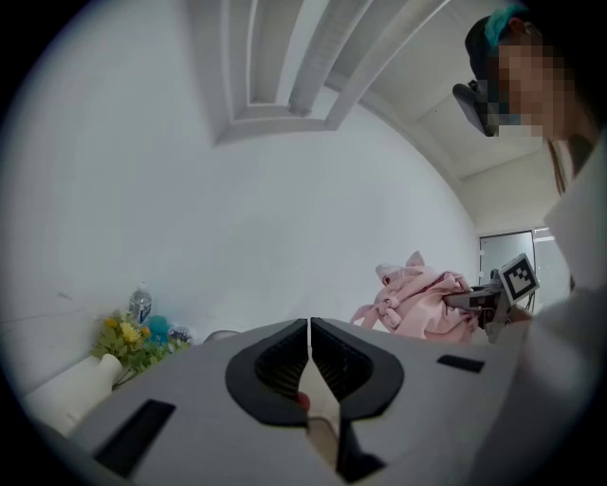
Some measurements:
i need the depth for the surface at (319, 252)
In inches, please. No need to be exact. It's about 24 inches away.
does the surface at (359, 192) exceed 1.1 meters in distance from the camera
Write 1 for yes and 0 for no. 0
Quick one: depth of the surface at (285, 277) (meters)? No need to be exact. 0.56 meters or so.
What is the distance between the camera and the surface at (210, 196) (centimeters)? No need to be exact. The surface at (210, 196) sits about 51 centimeters away.
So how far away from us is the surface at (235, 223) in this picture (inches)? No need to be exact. It's roughly 21 inches from the lens.
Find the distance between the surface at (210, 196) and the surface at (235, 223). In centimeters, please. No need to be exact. Close to 16 centimeters.
